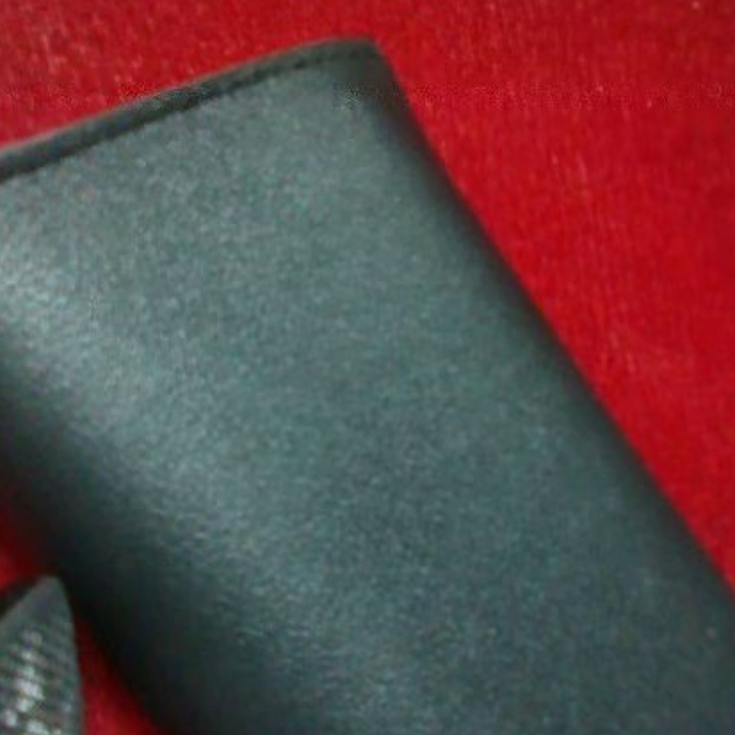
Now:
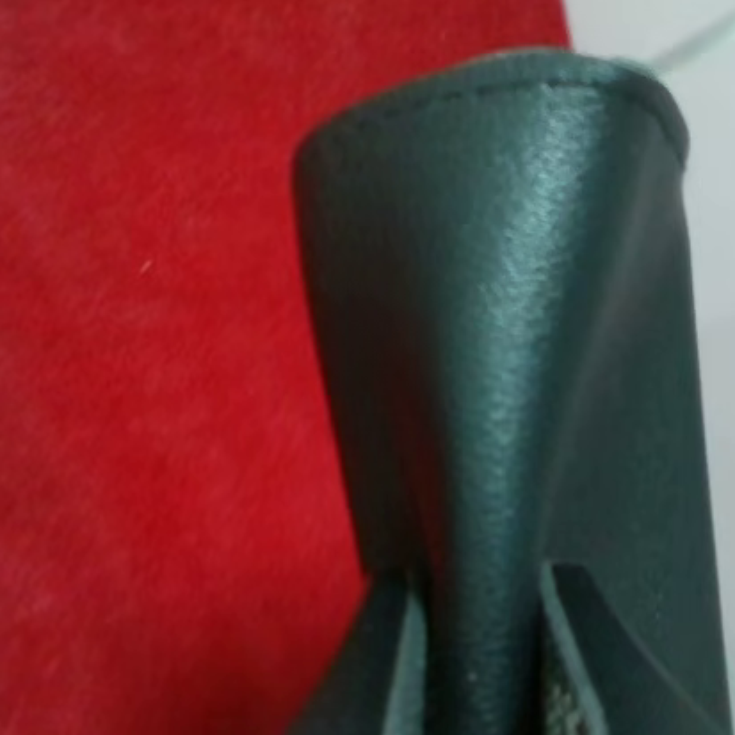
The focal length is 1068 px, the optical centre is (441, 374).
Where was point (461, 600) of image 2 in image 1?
moved
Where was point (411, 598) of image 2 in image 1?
on the gripper
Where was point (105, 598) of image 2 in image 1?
out of view
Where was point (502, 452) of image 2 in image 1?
moved
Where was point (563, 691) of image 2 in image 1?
on the gripper
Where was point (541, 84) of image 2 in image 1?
moved
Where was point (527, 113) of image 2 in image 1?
moved
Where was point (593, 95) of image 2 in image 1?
moved
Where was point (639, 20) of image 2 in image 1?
out of view
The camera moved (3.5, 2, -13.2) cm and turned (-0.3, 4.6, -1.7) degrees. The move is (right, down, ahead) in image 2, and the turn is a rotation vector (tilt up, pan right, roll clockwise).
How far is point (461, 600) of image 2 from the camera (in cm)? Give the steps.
In image 1: it moved, so can't triangulate
Estimated depth ≈ 10.5 cm
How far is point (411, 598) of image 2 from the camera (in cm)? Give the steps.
In image 1: it moves with the camera, so can't triangulate
Estimated depth ≈ 10.6 cm
